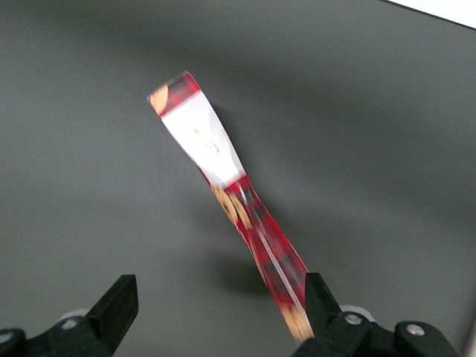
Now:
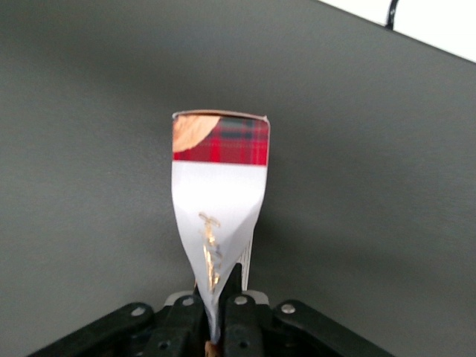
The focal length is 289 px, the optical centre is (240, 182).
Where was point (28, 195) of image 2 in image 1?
[93, 133]
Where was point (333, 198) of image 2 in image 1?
[309, 125]
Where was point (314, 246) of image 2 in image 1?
[295, 160]
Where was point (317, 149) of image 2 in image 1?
[295, 89]
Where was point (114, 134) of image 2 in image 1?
[147, 86]
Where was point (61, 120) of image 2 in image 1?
[109, 78]
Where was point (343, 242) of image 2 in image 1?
[317, 157]
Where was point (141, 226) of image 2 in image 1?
[171, 151]
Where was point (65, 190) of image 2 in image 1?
[117, 128]
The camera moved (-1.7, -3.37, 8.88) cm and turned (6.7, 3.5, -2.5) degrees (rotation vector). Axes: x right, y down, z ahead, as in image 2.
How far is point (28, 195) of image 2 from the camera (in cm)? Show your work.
In image 1: (93, 133)
Lens distortion: small
Corrected for the turn = (93, 133) rotated by (-6.7, -3.5, 2.5) degrees = (74, 159)
Shift in x = 74 - 28 = 46 px
Pixels from centre = 74 - 240 = -166 px
Depth = (focal length * move right - pixels from centre * move ahead) / shift = (289 * (-1.7) - (-166) * 8.88) / 46 = (-491.3 - (-1474.08)) / 46 = 982.78 / 46 = 21.4 cm
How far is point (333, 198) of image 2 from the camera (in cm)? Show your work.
In image 1: (309, 125)
Lens distortion: small
Corrected for the turn = (309, 125) rotated by (-6.7, -3.5, 2.5) degrees = (291, 163)
Shift in x = 291 - 333 = -42 px
Pixels from centre = 291 - 240 = 51 px
Depth = (focal length * move right - pixels from centre * move ahead) / shift = (289 * (-1.7) - 51 * 8.88) / (-42) = (-491.3 - 452.88) / (-42) = -944.18 / (-42) = 22.5 cm
